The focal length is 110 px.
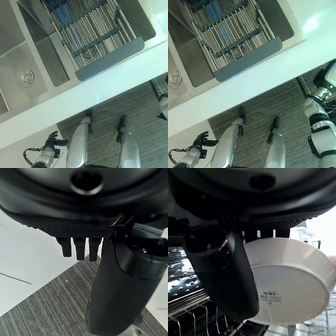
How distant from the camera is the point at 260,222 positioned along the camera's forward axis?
2.60 inches

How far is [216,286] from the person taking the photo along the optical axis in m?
0.068

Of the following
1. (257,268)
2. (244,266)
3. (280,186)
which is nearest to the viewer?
(280,186)

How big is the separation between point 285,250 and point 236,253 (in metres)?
0.053

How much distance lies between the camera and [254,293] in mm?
87

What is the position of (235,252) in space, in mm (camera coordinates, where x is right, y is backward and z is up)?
(-10, -62, 0)

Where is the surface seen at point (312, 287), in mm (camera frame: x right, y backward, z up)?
(59, -101, -35)

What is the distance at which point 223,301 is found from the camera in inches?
3.00

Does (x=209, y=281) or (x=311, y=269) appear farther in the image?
(x=311, y=269)

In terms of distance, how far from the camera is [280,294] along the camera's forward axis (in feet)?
0.359

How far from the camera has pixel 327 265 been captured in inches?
4.24

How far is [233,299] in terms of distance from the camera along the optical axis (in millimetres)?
74

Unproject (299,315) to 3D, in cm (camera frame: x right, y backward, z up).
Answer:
(5.8, -12.7, -7.9)

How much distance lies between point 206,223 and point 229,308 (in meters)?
0.062

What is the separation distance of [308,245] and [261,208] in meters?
0.073

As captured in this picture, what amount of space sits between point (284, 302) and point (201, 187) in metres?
0.125

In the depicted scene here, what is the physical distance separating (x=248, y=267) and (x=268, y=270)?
0.085 ft

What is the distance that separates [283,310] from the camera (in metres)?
0.125

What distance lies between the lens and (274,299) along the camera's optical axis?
0.376ft

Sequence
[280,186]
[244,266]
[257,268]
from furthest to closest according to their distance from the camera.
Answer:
1. [257,268]
2. [244,266]
3. [280,186]

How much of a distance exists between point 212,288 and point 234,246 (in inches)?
1.29

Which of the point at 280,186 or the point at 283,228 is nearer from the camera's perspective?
the point at 280,186

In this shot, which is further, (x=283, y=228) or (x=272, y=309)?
(x=272, y=309)
